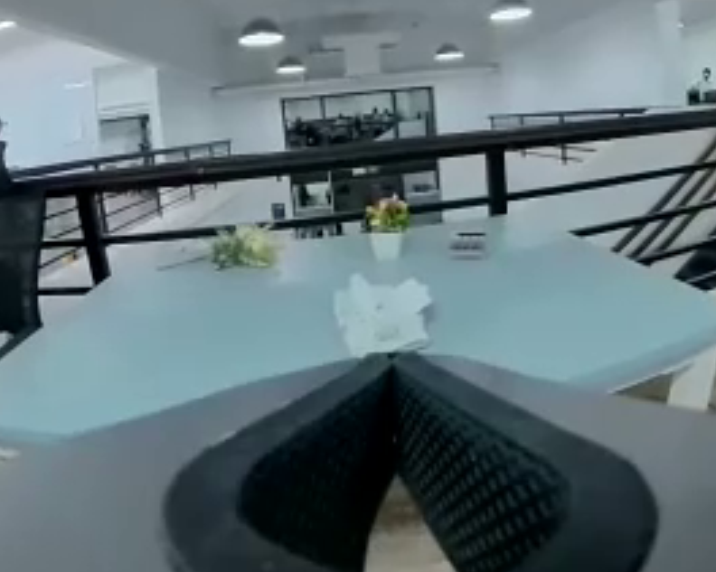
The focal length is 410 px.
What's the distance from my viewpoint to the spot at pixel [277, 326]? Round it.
71 centimetres
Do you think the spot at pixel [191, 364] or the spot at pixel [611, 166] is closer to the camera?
The spot at pixel [191, 364]
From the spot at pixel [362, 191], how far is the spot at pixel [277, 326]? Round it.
751 centimetres
